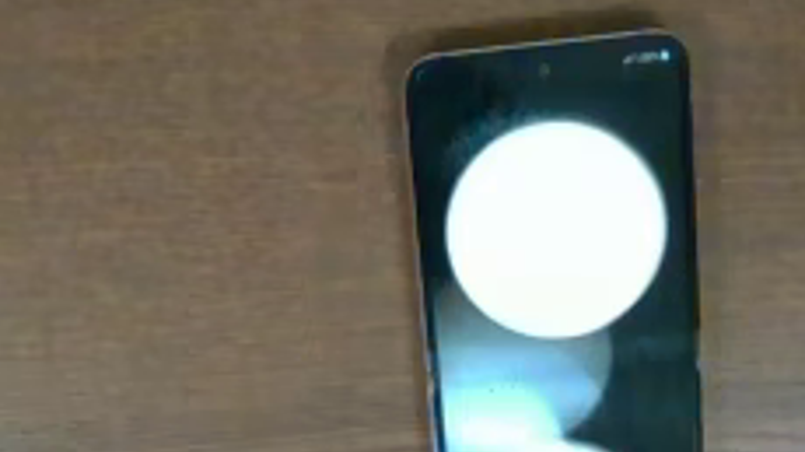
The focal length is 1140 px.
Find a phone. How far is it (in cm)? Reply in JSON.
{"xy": [554, 201], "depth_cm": 29.3}
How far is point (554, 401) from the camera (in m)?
0.304
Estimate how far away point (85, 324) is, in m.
0.316
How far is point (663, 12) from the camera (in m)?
0.288
